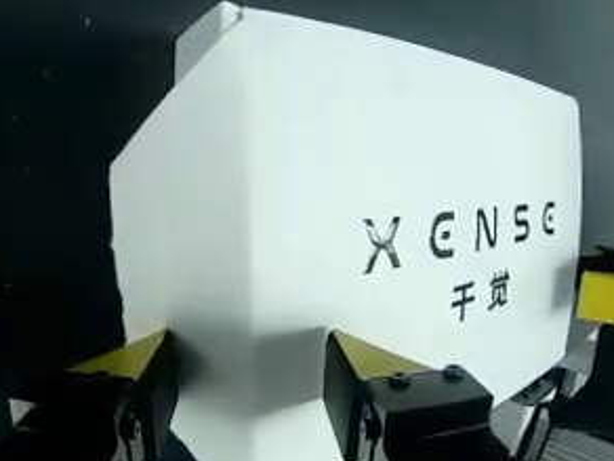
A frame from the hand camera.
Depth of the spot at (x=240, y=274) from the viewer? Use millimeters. 107 mm
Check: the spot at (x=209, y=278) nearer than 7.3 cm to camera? no
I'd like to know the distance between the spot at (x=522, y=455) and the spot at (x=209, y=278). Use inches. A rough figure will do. 68 in
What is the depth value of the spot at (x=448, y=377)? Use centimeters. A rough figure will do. 8 cm
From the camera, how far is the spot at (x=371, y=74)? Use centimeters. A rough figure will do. 12 cm
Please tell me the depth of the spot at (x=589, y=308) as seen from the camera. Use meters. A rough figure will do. 0.18 m
